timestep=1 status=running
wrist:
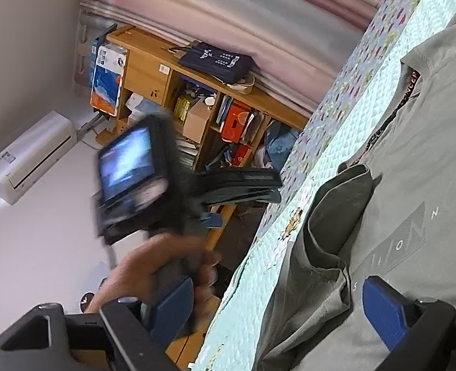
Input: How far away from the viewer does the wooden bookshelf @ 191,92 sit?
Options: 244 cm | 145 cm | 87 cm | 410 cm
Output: 244 cm
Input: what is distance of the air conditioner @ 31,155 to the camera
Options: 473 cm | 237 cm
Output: 237 cm
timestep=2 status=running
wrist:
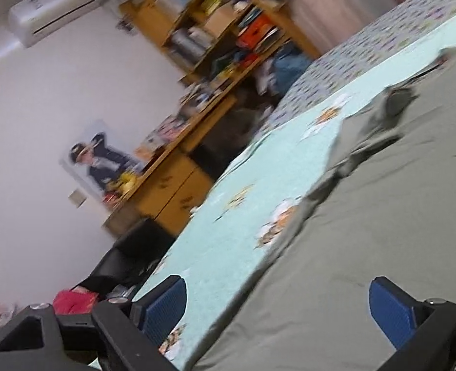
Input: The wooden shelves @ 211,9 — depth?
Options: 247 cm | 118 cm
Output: 247 cm
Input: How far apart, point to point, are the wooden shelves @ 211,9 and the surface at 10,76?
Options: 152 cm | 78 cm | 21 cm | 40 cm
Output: 152 cm
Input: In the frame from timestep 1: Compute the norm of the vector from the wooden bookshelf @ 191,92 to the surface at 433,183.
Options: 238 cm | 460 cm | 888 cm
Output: 238 cm
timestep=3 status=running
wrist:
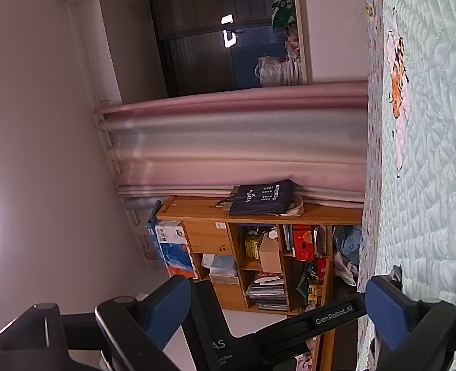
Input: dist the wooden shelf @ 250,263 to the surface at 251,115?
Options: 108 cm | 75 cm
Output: 108 cm
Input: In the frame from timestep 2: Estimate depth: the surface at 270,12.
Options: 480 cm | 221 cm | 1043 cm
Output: 221 cm
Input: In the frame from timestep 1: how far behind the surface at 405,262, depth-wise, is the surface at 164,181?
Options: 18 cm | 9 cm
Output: 9 cm
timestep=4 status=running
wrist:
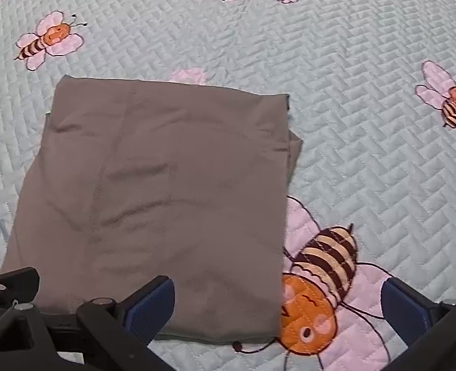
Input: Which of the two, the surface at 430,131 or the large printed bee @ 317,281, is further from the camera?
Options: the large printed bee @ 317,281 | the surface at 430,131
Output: the surface at 430,131
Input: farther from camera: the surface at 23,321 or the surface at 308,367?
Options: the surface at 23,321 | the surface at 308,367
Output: the surface at 308,367
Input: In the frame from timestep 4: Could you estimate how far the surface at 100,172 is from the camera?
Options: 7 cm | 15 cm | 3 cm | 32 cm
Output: 32 cm
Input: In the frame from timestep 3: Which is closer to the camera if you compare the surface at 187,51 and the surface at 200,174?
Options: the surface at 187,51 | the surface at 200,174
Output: the surface at 200,174
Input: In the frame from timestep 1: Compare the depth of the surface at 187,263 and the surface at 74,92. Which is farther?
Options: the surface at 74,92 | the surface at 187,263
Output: the surface at 74,92
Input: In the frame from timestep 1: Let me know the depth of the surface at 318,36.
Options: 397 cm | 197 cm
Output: 197 cm
